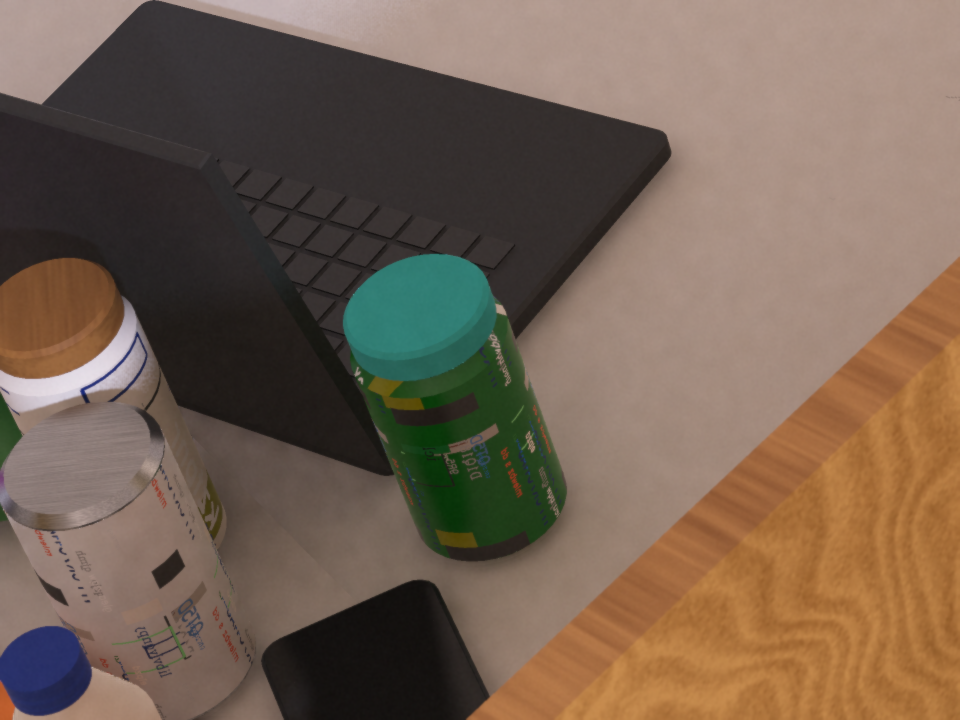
**Question:** I need to know: is the jar at pixel (454,407) over 0.8 m from the camera? True or false?
**Answer:** True.

**Question:** How far is the jar at pixel (454,407) from the point at (8,631) in meters? Round it. Digits only.
**Answer:** 0.2

**Question:** which of the laptop at pixel (316,193) and the can at pixel (128,556) does the camera see from farther away
**Answer:** laptop

**Question:** Quick one: depth of the point at (34,681) in meters? Round it. Digits only.
**Answer:** 1.3

**Question:** How far away does the point at (15,360) sit from the point where this was shot in meters? Round it. Digits only.
**Answer:** 1.4

**Question:** How far back from the lens is the point at (699,277) in meters? Round it. Digits only.
**Answer:** 1.5

